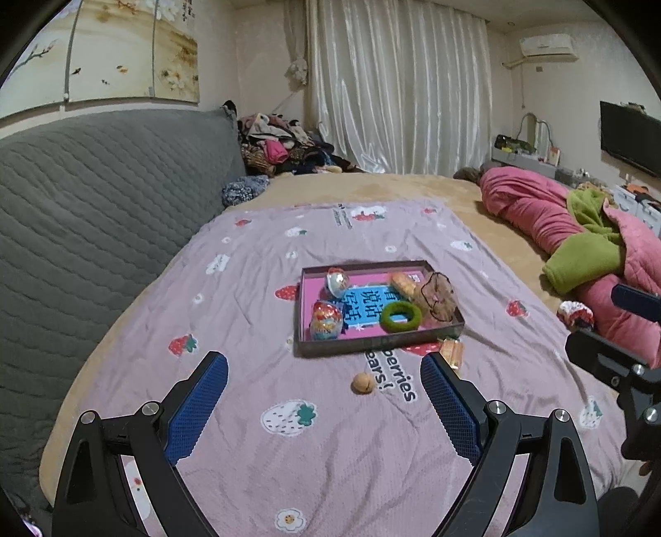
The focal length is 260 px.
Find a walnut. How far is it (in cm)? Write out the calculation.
Pixel: (363, 383)
Endpoints: (350, 383), (376, 383)
Apparent size = 376 - 350 = 26 px
Actual size ≈ 3.8 cm
Distance = focal length * actual size / apparent size = 260 * 3.8 / 26 = 38.0 cm
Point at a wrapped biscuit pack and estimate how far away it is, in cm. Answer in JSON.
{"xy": [452, 351], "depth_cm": 37.1}
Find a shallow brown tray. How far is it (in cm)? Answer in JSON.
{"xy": [374, 347], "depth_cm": 43.0}
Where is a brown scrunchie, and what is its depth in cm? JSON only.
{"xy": [438, 298], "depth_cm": 46.7}
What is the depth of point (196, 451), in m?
0.262
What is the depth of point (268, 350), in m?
0.432
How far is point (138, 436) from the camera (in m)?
0.051
